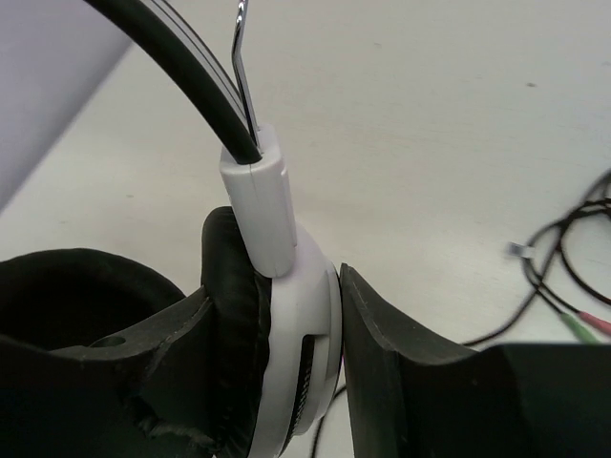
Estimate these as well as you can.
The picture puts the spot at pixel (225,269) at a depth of 11.4 cm.
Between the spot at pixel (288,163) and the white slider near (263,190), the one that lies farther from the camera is the spot at pixel (288,163).
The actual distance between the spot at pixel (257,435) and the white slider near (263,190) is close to 7.5 cm.
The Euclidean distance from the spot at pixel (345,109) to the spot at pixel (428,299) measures 26.8 cm.
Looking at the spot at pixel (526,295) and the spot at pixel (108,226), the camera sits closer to the spot at pixel (526,295).
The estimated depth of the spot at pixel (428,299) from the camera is 34.5 cm.
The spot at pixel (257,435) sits 11.4 cm from the camera.
